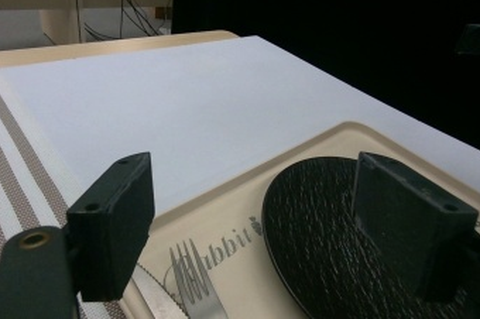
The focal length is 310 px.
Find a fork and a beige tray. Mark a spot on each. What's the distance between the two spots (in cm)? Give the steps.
Fork: pixel (202, 302), depth ≈ 20.9 cm
Beige tray: pixel (216, 219), depth ≈ 26.5 cm
Difference in the image plane ≈ 4.5 cm
Depth difference = 26.5 − 20.9 = 5.6 cm
Total distance = √(difference in the image plane² + depth difference²) = √(4.5² + 5.6²) = 7.2 cm
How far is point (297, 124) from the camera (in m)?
0.423
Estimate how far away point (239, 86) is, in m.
0.479
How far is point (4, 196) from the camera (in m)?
0.245
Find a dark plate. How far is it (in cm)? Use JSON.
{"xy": [342, 284], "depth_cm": 22.9}
